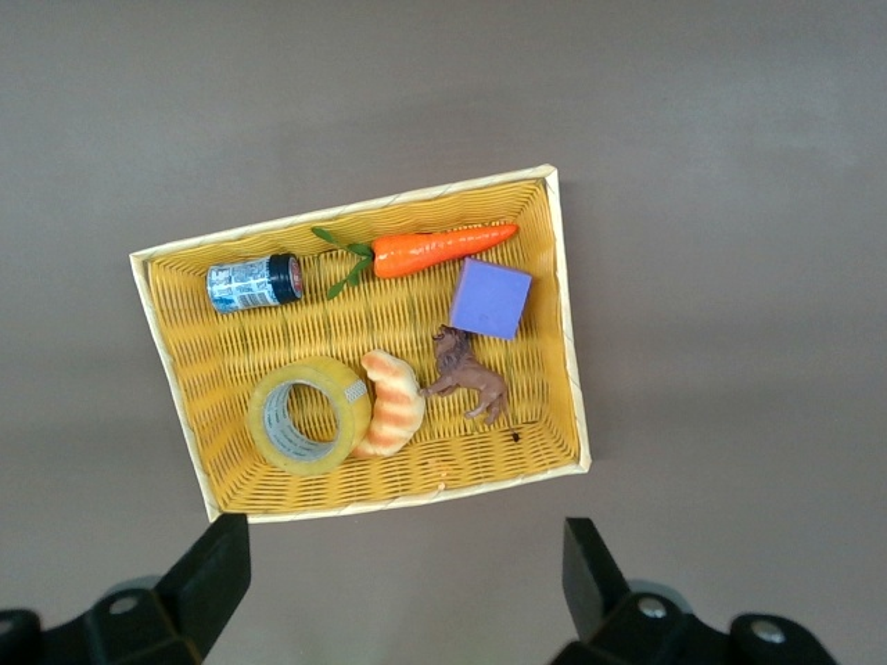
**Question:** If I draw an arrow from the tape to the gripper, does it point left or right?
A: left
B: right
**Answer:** B

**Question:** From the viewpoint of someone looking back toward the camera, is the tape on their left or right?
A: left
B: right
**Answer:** B

